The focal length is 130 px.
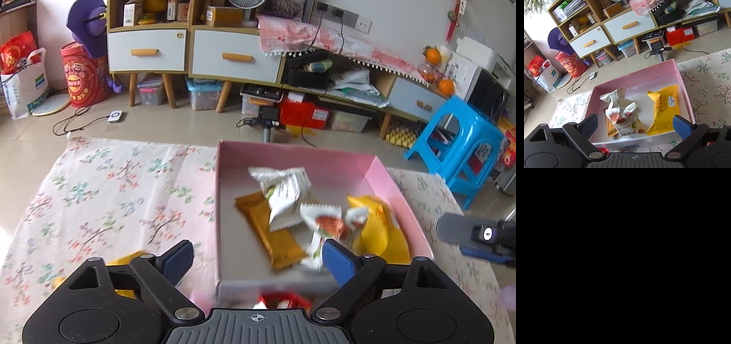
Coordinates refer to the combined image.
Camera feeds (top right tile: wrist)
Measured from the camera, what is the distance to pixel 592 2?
0.900 meters

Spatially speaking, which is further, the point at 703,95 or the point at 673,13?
the point at 673,13

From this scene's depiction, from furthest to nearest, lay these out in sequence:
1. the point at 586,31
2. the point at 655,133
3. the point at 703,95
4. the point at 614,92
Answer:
the point at 586,31 > the point at 614,92 > the point at 703,95 > the point at 655,133

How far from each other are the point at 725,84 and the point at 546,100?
185.2 centimetres

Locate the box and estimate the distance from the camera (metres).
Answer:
[682,83], 0.261 metres

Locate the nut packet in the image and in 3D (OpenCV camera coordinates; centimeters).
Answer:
(624, 119), at (-0.5, 6.7, 24.6)

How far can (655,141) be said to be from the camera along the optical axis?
22.2cm

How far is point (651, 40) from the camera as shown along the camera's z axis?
1.038m

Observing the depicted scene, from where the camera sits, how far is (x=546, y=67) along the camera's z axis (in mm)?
1458

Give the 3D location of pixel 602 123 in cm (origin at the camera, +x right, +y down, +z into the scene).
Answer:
(-6.7, 10.5, 34.4)

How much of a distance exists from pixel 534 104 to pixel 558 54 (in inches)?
40.26

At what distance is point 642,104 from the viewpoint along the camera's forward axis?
0.327 meters

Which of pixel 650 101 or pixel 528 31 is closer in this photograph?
pixel 650 101

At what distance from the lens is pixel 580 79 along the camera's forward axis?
4.554ft

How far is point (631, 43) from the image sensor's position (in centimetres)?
112.8

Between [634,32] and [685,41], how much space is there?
0.415 metres

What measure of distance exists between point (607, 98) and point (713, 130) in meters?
0.277

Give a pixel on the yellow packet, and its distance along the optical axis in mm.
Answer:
(664, 106), 241 mm

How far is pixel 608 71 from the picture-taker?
1213 millimetres

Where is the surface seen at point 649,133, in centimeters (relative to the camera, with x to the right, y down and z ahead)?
(4.0, 9.0, 22.7)
